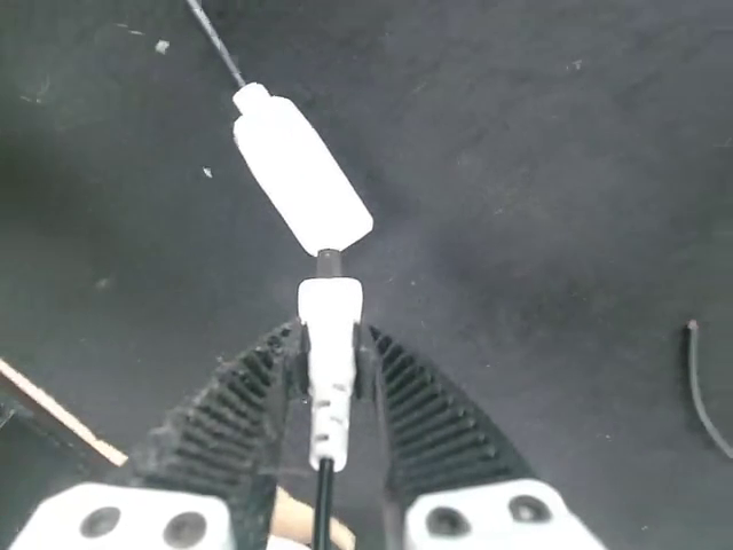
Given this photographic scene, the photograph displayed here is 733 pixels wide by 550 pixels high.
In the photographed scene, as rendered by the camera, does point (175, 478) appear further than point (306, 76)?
No

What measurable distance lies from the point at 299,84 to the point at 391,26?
0.034m

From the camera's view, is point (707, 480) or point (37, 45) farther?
point (707, 480)

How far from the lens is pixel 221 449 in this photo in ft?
0.284

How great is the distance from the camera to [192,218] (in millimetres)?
192

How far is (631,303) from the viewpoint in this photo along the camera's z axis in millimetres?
202

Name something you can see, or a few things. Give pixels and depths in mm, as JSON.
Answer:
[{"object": "white outlet socket", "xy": [300, 172], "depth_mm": 140}, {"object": "black table", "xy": [550, 172], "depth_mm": 182}, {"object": "white two-prong plug", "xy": [330, 401], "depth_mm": 118}]

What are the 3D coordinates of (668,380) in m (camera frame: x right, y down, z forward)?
(0.128, 0.047, 0.217)

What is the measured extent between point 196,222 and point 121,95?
4.8 cm

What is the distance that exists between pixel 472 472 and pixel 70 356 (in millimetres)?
193

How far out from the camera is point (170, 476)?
81mm

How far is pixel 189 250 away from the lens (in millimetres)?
197

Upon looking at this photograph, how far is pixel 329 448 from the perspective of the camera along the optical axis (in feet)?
0.370

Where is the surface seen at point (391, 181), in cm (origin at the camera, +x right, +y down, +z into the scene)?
(1.1, -3.0, 18.4)

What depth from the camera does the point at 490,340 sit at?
0.210m

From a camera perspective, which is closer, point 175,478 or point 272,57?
point 175,478

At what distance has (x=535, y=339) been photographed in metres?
0.209
